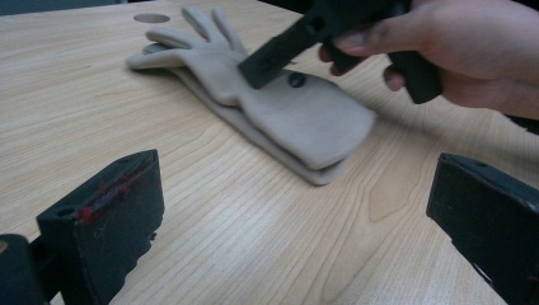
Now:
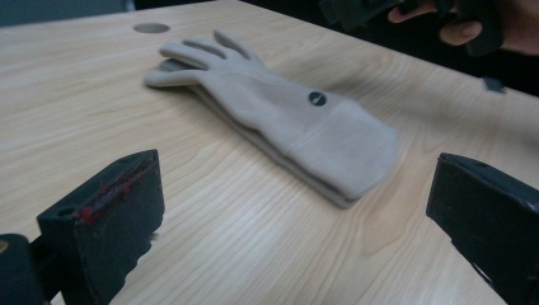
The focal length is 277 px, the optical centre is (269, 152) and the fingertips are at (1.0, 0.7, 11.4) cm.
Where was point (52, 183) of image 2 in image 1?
[63, 158]
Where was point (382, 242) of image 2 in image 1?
[388, 209]
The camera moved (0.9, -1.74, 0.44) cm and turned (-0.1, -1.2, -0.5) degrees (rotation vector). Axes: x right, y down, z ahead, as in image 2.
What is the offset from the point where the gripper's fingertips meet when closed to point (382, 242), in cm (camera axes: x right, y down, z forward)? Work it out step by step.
In image 1: (388, 209)
Lens distortion: small
With the camera's turn undone = (388, 209) rotated by (0.1, 1.2, 0.5) degrees = (394, 210)
Parallax in y = 210 - 242 = -32 px
Pixels from centre = 210 - 152 = 58 px
Depth = (focal length · move down - pixels from centre · move ahead) / parallax = (277 · (-1.74) - 58 · 0.44) / (-32) = (-481.98 - 25.52) / (-32) = -507.5 / (-32) = 15.9 cm
Right of the camera = (x - centre x) · depth / focal length = (382 - 269) · 15.9 / 277 = 6.5 cm
Down from the camera = (y - centre y) · depth / focal length = (242 - 152) · 15.9 / 277 = 5.2 cm
Offset = (right, down, depth) - fingertips = (6.5, 5.2, 15.9) - (1.0, 0.7, 11.4) = (5.5, 4.5, 4.5) cm
Between the fingers? no
